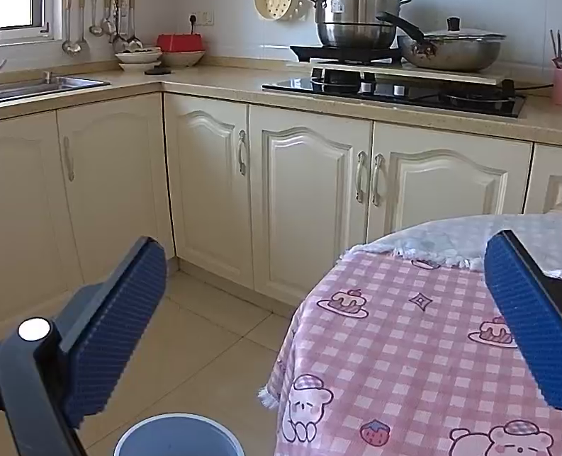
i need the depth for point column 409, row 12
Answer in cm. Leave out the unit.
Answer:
137.9
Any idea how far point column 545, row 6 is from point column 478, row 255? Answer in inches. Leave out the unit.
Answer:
43.8
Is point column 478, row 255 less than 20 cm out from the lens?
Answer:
No
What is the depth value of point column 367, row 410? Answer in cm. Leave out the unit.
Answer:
31.7
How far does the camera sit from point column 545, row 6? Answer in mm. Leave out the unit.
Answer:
1098
